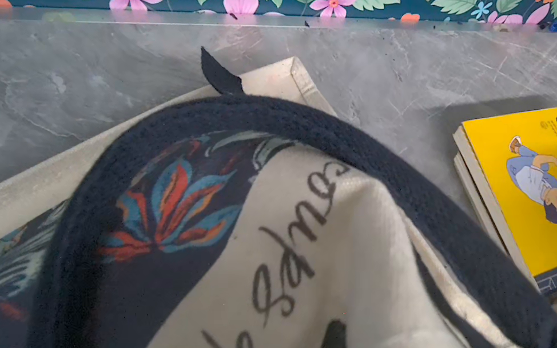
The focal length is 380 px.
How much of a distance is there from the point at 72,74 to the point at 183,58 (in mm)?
100

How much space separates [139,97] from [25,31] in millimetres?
134

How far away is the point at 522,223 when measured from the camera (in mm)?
323

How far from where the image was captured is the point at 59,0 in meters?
0.45

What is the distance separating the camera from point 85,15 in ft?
1.47

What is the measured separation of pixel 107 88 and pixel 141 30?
8.2 centimetres

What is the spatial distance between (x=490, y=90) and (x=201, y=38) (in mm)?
379

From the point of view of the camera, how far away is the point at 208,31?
45.9 centimetres

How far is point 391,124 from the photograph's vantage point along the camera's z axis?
425 mm

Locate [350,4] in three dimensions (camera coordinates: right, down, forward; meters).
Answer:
(0.097, -0.216, 0.492)

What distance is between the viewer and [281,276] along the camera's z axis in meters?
0.12

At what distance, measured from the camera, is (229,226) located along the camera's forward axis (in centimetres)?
14.1

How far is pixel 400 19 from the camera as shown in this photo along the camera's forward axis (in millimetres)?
520

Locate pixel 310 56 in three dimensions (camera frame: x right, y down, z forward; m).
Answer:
(0.040, -0.134, 0.458)

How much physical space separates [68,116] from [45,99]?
28 mm

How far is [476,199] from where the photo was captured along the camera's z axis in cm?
36.1

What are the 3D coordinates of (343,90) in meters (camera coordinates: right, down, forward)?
(0.077, -0.092, 0.441)
